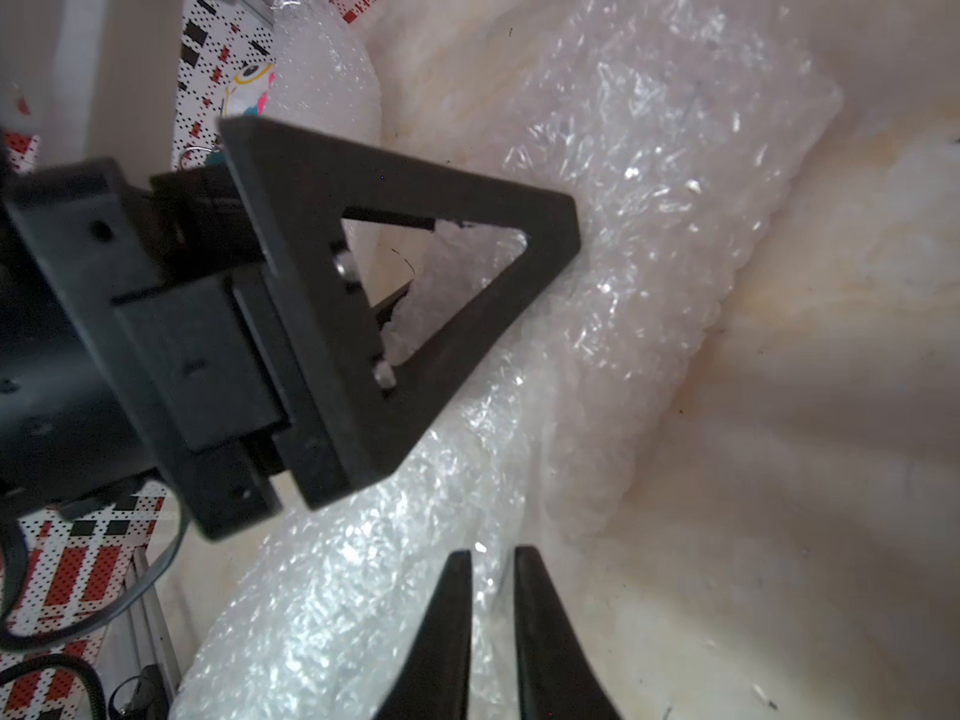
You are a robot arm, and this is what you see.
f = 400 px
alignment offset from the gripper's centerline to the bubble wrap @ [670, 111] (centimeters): right 4.7 / up 9.4
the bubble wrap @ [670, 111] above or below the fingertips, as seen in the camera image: above
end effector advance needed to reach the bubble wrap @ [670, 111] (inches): 2.4
